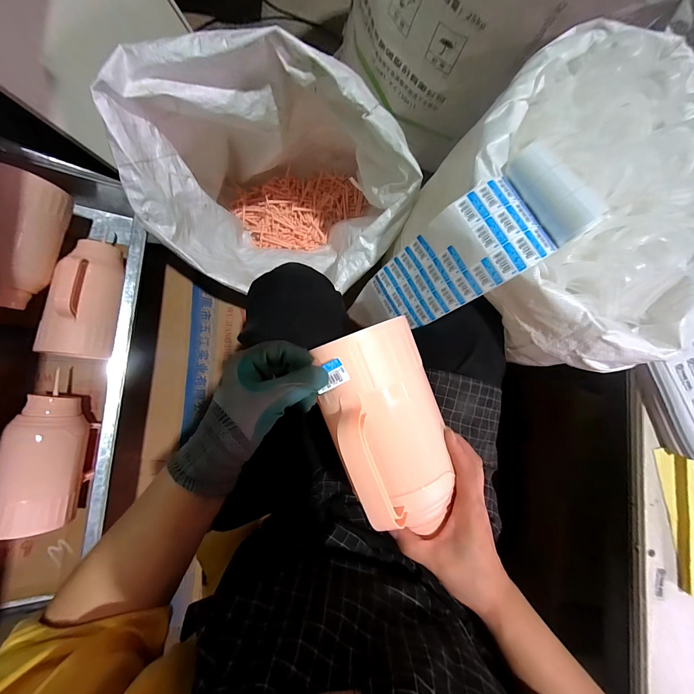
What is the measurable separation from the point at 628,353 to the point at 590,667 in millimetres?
753

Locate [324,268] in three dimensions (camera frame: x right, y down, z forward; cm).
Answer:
(-6.5, -23.4, 90.7)

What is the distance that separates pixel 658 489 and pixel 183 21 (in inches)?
62.02

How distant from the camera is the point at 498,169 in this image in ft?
1.21

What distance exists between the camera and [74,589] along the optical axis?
0.26 m

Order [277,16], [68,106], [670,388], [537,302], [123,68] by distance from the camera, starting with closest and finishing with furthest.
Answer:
1. [537,302]
2. [670,388]
3. [123,68]
4. [68,106]
5. [277,16]

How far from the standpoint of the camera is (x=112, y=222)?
75.0cm

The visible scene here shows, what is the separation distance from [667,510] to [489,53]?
0.84 meters

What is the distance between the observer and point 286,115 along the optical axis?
26.48 inches

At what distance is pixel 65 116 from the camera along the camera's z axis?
0.64 metres

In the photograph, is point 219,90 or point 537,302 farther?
point 219,90

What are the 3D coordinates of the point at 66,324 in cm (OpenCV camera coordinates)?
(-53.8, -4.4, 58.7)

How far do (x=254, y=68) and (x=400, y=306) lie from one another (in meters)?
0.51

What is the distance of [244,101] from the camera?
1.959 ft

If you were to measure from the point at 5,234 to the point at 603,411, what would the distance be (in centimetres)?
125.0

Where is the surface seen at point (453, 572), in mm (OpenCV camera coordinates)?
(105, 223, 302)

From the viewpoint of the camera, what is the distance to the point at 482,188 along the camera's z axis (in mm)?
352

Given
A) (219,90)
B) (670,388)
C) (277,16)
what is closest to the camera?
(670,388)

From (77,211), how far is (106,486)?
0.62 metres

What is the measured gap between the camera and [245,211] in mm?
1033

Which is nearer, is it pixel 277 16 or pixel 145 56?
pixel 145 56

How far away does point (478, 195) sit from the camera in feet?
1.15

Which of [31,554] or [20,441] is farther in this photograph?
[31,554]
